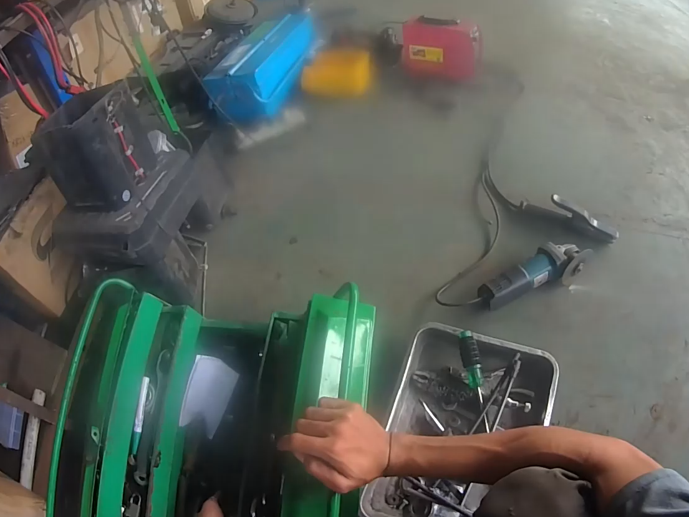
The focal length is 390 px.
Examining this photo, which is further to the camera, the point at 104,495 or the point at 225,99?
the point at 225,99

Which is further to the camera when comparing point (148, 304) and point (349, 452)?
point (148, 304)

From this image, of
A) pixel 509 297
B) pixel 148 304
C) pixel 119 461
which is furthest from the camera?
pixel 509 297

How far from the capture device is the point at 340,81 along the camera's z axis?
4.539 feet

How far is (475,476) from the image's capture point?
0.336m

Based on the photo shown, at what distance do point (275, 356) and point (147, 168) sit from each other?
18.19 inches

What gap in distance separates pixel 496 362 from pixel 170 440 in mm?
606

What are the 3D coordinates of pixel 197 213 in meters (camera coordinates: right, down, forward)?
(-0.385, -0.120, 0.948)

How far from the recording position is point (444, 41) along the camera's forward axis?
1.214 meters

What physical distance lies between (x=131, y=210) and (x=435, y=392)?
0.649 metres

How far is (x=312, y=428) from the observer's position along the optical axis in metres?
0.390

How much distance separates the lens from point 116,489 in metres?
0.470

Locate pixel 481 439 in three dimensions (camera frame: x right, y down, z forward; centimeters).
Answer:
(14.4, 19.5, 36.1)

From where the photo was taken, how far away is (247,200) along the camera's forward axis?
1.037 meters

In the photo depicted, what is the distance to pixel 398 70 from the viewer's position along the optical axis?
4.263 ft

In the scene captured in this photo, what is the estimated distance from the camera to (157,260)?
0.688 metres

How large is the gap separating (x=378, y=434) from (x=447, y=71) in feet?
4.154

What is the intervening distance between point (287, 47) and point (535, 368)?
137.1 cm

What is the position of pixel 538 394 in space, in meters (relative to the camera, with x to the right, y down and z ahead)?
(0.346, 0.245, 0.601)

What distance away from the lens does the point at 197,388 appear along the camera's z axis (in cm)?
64.1

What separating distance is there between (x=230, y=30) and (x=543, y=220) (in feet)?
5.490

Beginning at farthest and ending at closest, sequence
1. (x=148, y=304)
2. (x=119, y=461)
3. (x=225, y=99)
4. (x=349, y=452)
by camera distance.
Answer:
(x=225, y=99) → (x=148, y=304) → (x=119, y=461) → (x=349, y=452)
